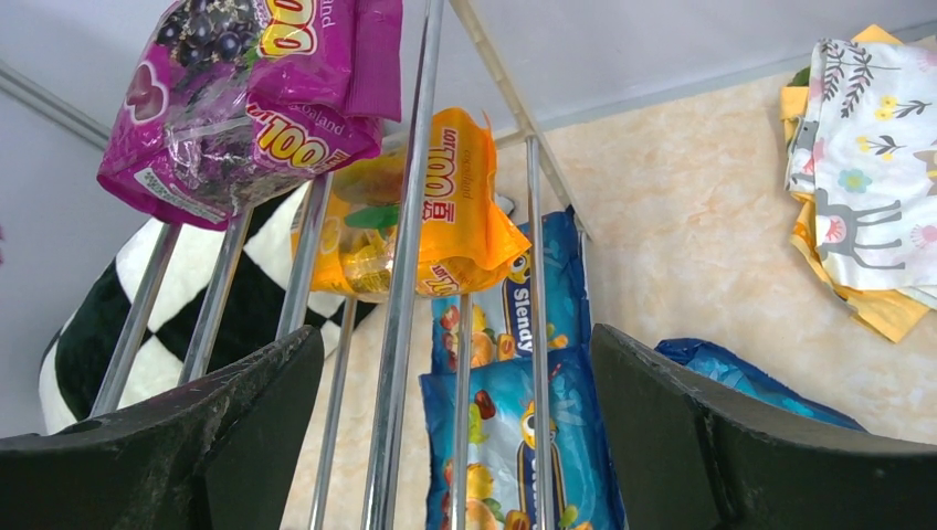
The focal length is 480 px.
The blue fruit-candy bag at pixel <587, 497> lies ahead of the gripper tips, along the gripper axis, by 1.0 inches.
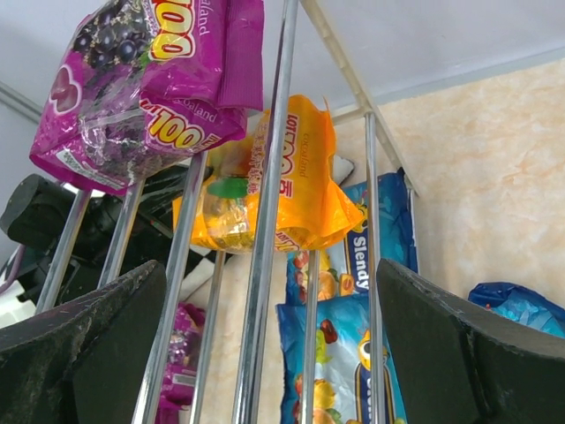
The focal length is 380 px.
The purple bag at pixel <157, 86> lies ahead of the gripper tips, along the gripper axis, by 3.9 inches.
